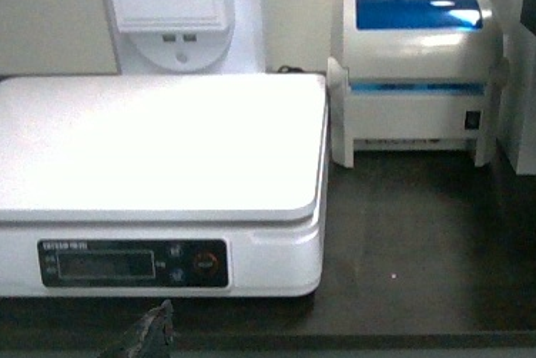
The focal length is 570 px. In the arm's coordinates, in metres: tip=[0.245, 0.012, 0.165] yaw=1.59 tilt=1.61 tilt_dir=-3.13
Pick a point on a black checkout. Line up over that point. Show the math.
Black checkout: pixel (451, 240)
Going straight down, the gripper lands: below the picture
Offset right in the picture: about 0.081 m
Offset up in the picture: about 0.350 m
Picture right, in the arm's axes = (cos(yaw), sin(yaw)) = (cos(1.59), sin(1.59)) = (-0.019, 1.000)
Picture up, in the arm's axes = (-sin(yaw), cos(yaw)) = (-1.000, -0.019)
Move = offset right * picture right + offset up * picture up = 0.081 * (-0.019, 1.000) + 0.350 * (-1.000, -0.019) = (-0.352, 0.074) m
New position = tip + move = (0.245, 0.012) + (-0.352, 0.074) = (-0.107, 0.086) m
Length of the move = sqrt((-0.352)^2 + 0.074^2) = 0.360 m
Lined up to begin with (within 0.02 m)? 0.360 >= 0.02, so no
